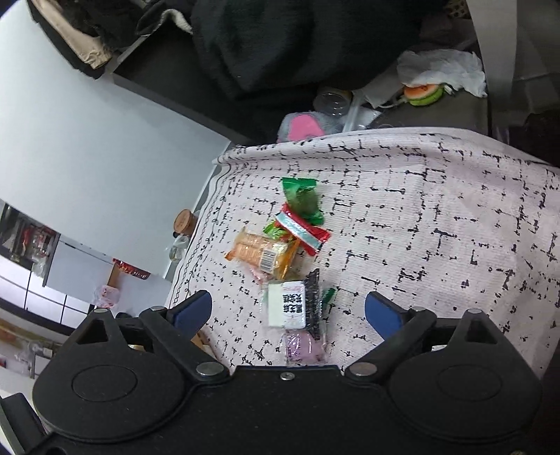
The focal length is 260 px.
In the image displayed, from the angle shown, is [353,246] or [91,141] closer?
[353,246]

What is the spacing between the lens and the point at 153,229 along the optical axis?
129.0cm

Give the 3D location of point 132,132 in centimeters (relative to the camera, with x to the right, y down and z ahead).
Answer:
(-79.1, -49.8, 109.4)

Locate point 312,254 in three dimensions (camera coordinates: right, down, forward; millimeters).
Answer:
(28, 29, 304)

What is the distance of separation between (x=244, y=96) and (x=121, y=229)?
1155 millimetres

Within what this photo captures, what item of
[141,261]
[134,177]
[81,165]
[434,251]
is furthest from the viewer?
[141,261]

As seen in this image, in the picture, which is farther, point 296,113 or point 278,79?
point 296,113

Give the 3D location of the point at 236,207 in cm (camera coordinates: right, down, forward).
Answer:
(-8.7, -4.0, 43.8)

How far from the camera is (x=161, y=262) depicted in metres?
1.35

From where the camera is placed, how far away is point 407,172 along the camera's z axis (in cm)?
24.7

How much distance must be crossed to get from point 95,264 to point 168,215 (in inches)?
54.41

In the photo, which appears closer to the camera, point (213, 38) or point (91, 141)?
point (213, 38)

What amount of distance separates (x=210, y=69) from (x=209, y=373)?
42.0 cm

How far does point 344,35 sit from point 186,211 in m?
1.21

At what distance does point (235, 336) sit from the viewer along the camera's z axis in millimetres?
338

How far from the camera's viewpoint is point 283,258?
27.9 cm

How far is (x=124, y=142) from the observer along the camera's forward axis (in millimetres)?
1075

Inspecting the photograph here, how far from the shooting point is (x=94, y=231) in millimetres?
1056

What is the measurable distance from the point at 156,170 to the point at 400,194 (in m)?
1.31

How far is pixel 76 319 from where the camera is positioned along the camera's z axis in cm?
219.4

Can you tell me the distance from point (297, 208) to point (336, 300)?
0.381ft

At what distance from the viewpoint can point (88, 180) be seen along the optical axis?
3.237 ft

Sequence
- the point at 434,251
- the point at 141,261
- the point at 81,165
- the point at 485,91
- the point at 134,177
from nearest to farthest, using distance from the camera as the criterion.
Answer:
the point at 434,251 → the point at 485,91 → the point at 81,165 → the point at 134,177 → the point at 141,261
